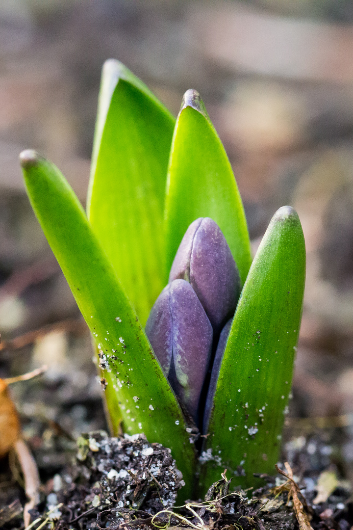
The physical length of the purple flower bud at pixel column 182, row 340 comes to roughly 2 cm.
The physical length of the hyacinth sprout at pixel column 179, row 285 comes to roughly 7 cm.
The physical length of the green leaf at pixel column 108, row 315 comes to roughly 6 cm.
Relative to the camera, the green leaf at pixel column 108, row 315 sits at a depth of 11 cm.
For the purple flower bud at pixel column 182, row 340, the width is 1 cm.
The distance separating the hyacinth sprout at pixel column 179, row 285 and the purple flower bud at pixel column 182, row 340 is roughly 1 cm.
